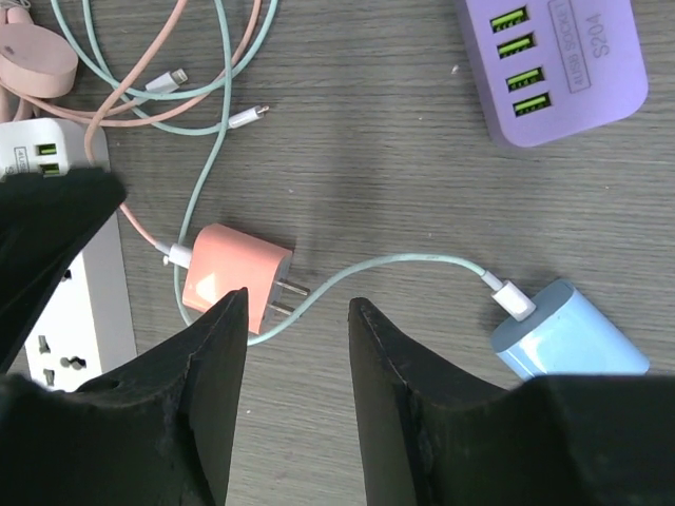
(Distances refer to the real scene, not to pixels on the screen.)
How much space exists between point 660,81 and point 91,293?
0.273 meters

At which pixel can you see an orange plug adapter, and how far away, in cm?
(231, 275), 21.1 cm

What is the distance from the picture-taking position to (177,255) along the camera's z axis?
22.6 cm

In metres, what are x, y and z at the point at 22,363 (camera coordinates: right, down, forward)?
(-0.204, 0.071, 0.279)

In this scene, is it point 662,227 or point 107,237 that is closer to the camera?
point 662,227

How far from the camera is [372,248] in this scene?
0.224m

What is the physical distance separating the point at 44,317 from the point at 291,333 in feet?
0.437

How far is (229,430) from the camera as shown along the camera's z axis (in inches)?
4.48

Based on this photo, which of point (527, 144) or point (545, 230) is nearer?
point (527, 144)

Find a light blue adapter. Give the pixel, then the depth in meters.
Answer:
(569, 331), 0.187 meters

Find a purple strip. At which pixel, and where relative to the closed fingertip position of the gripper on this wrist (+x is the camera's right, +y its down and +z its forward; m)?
[558, 63], offset (0.092, -0.085, 0.018)

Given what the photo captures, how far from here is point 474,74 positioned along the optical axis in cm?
19.2

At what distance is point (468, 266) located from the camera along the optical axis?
20.2cm

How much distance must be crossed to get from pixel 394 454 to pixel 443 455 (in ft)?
0.067

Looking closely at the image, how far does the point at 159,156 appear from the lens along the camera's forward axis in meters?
0.235

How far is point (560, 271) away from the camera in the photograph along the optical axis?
210mm

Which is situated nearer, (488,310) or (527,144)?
(527,144)

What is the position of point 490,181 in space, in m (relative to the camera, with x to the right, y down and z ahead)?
(0.068, -0.032, 0.208)

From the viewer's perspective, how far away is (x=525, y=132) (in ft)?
0.568

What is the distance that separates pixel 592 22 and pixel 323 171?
11.8cm
